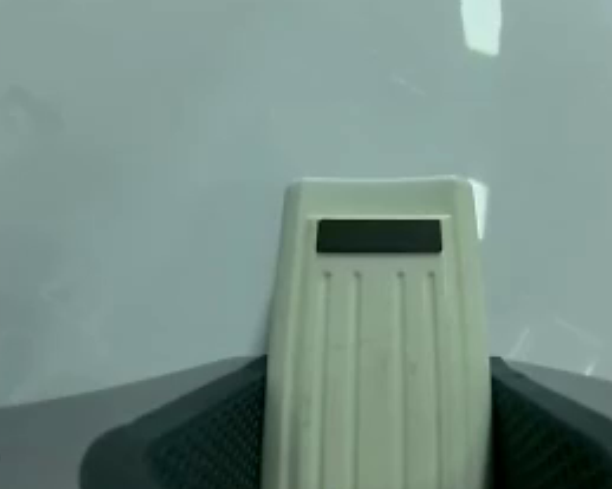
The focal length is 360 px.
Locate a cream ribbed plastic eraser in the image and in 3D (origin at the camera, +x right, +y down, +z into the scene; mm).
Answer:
(379,381), at (16, 32, 80)

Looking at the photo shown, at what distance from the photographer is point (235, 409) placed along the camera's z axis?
0.08 m

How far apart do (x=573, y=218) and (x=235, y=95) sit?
151 mm

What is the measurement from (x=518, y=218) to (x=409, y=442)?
8.9 centimetres

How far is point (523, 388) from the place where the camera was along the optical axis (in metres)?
0.07

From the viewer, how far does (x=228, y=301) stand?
0.427 feet

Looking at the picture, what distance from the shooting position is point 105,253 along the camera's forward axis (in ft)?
0.47

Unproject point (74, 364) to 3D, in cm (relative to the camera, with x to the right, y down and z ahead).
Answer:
(-9.3, 5.0, 13.6)

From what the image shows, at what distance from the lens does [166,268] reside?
13.7cm

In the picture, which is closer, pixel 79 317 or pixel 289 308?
pixel 289 308

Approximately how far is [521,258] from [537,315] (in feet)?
0.07

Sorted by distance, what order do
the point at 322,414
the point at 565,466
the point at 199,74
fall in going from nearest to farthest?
the point at 565,466, the point at 322,414, the point at 199,74

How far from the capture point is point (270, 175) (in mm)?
138

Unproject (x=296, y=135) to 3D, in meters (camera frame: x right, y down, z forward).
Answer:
(-0.005, -0.043, 0.140)

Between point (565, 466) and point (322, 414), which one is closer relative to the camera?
point (565, 466)

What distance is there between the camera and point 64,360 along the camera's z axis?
5.40 inches

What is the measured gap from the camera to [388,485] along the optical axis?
0.237 ft

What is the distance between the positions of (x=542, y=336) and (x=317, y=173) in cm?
10.1
